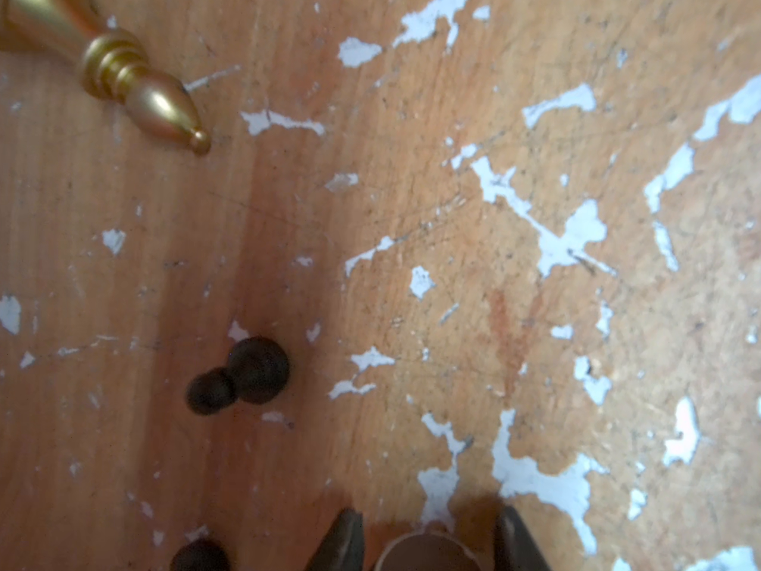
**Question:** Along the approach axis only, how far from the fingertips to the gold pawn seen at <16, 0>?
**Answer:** roughly 4.1cm

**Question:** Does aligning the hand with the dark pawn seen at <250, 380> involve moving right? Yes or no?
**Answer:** no

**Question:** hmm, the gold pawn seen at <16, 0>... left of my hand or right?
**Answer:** left

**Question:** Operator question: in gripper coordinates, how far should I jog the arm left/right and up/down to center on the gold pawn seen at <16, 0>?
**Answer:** 8.8cm to the left, 10.3cm up

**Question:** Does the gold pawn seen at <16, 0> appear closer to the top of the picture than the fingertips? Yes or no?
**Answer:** yes

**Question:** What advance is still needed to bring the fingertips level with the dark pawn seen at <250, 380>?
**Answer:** roughly 1.3cm

